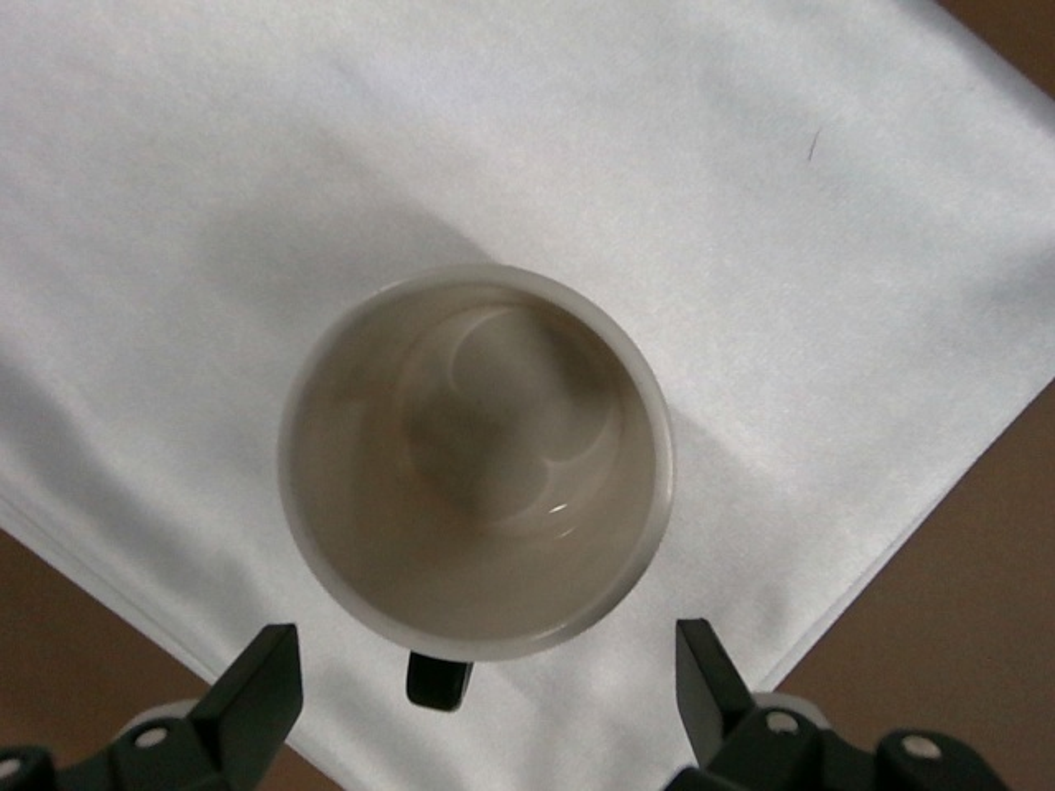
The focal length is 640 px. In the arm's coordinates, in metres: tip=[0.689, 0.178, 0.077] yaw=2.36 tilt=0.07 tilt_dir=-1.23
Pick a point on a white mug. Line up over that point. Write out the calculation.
White mug: at (475, 457)
Going straight down, the gripper lands at: (489, 630)
Offset right in the image ≈ -0.013 m
Offset up in the image ≈ 0.032 m
Image right, in the arm's axes = (cos(yaw), sin(yaw)) = (cos(2.36), sin(2.36)) = (-0.710, 0.704)
Image up, in the arm's axes = (-sin(yaw), cos(yaw)) = (-0.704, -0.710)
Move = offset right * image right + offset up * image up = -0.013 * (-0.710, 0.704) + 0.032 * (-0.704, -0.710) = (-0.013, -0.032) m
Target = tip + move = (0.689, 0.178) + (-0.013, -0.032) = (0.676, 0.146) m
Distance to move = sqrt((-0.013)^2 + (-0.032)^2) = 0.035 m
Already lined up (within 0.02 m)? 0.035 >= 0.02, so no
